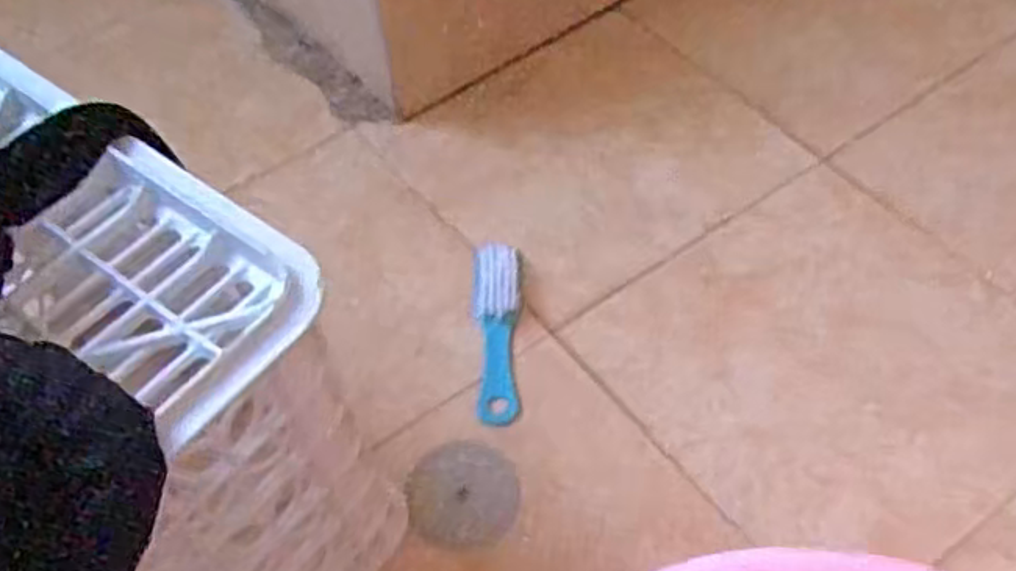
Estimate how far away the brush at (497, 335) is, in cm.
71.7
